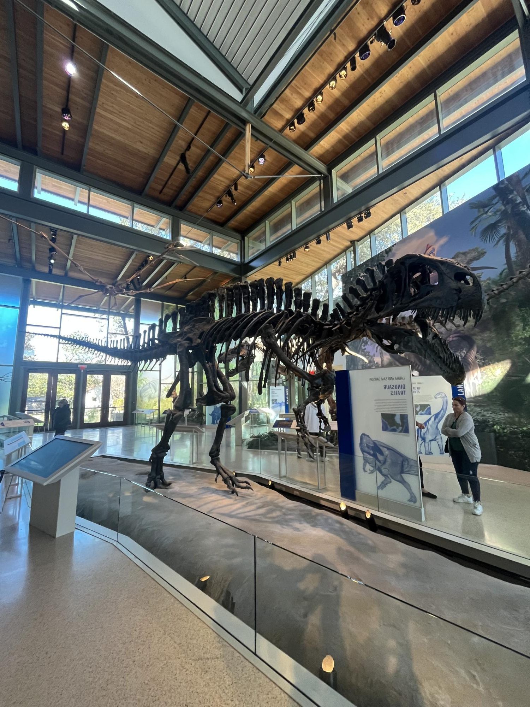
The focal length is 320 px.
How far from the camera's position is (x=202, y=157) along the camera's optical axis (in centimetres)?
955

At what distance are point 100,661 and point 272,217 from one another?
12.6m

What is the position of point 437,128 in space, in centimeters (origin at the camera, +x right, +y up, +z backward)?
(378, 494, -694)

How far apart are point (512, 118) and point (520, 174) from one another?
40.3 inches

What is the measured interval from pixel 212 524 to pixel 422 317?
109 inches

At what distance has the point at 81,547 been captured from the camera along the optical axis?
10.0 ft

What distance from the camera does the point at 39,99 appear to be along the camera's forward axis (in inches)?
285

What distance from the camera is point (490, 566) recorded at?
3064mm

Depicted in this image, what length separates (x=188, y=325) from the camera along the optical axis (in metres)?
5.75

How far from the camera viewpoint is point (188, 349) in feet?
18.3

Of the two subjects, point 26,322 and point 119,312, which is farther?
point 119,312

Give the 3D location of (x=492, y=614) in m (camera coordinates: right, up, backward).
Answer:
(1.60, -1.83, -2.22)

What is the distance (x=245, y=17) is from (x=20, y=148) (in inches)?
260

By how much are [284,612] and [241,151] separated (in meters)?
10.6

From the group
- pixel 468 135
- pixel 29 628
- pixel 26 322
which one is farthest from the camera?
pixel 26 322

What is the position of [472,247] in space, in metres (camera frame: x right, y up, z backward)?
(4.54, 2.31, -6.93)

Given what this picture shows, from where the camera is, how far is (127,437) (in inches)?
420

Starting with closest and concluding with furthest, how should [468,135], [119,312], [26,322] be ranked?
[468,135], [26,322], [119,312]

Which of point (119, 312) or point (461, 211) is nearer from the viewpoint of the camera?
point (461, 211)

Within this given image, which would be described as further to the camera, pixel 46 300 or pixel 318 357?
pixel 46 300

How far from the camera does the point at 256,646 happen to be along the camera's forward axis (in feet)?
5.87

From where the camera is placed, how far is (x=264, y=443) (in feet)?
25.6

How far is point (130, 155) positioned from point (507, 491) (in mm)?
11220
